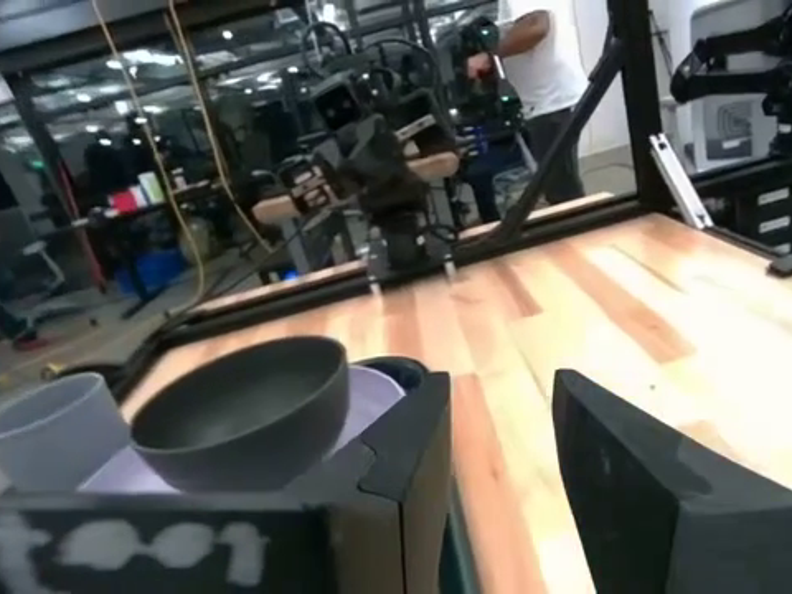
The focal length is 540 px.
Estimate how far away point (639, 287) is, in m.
0.552
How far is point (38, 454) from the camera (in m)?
0.384
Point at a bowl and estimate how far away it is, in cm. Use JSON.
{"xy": [210, 447], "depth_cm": 29.9}
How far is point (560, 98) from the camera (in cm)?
217.5
